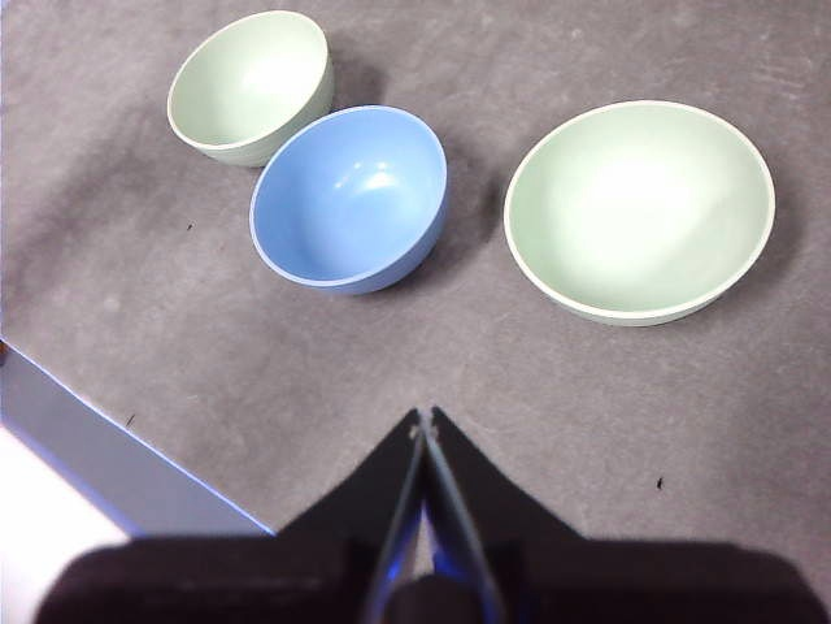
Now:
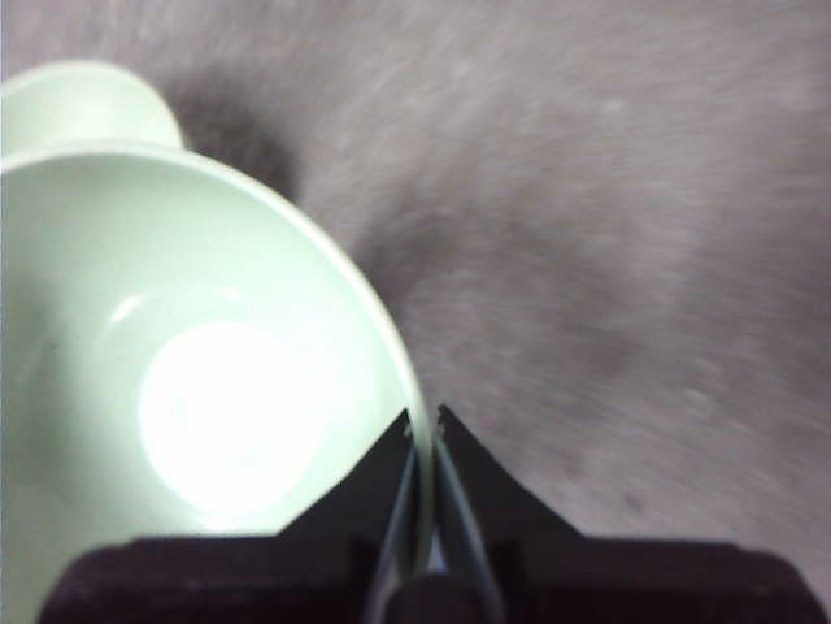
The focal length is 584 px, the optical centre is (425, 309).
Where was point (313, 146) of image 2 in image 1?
[395, 66]
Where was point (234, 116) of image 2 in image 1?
[349, 55]
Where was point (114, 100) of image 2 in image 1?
[286, 34]
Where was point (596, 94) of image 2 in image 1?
[565, 27]
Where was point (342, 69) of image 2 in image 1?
[416, 27]
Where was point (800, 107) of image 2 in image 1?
[683, 24]
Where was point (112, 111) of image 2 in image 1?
[283, 42]
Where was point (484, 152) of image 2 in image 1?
[497, 61]
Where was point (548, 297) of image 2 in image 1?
[529, 130]
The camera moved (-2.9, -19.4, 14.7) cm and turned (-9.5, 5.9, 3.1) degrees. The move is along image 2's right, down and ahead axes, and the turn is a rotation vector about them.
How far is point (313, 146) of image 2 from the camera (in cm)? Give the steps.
Match in image 1: (395, 66)
Lens distortion: small
Without the rotation = (395, 66) rotated by (9.5, -5.9, -3.1) degrees = (311, -57)
Disparity in y = -57 − 146 = -203 px
Pixels from centre = -57 − 309 = -366 px
Depth = (focal length × move down − pixels from centre × move ahead) ÷ disparity = (584 × (-19.4) − (-366) × 14.7) ÷ (-203) = (-11329.6 − (-5380.2)) ÷ (-203) = -5949.4 ÷ (-203) = 29.3 cm
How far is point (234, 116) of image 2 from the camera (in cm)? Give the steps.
Match in image 1: (349, 55)
Lens distortion: small
Without the rotation = (349, 55) rotated by (9.5, -5.9, -3.1) degrees = (258, -71)
Disparity in y = -71 − 116 = -187 px
Pixels from centre = -71 − 309 = -380 px
Depth = (focal length × move down − pixels from centre × move ahead) ÷ disparity = (584 × (-19.4) − (-380) × 14.7) ÷ (-187) = (-11329.6 − (-5586)) ÷ (-187) = -5743.6 ÷ (-187) = 30.7 cm
